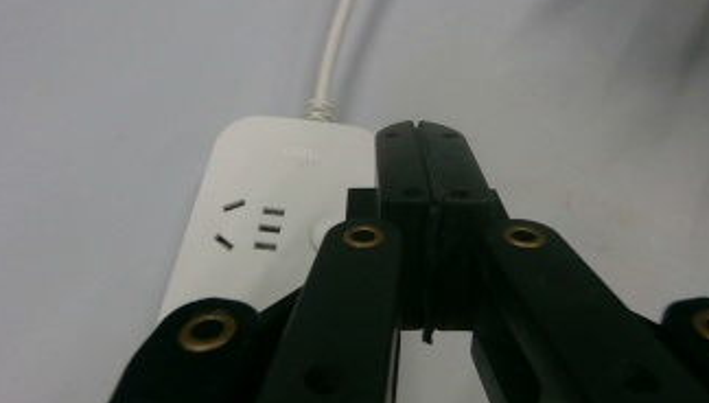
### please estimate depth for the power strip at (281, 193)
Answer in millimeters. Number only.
173

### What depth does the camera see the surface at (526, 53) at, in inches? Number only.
9.4

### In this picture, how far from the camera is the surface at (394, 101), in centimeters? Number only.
22.8

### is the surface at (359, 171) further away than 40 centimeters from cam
No

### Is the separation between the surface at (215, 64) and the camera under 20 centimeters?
No

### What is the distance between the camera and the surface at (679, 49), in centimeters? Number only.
23.7

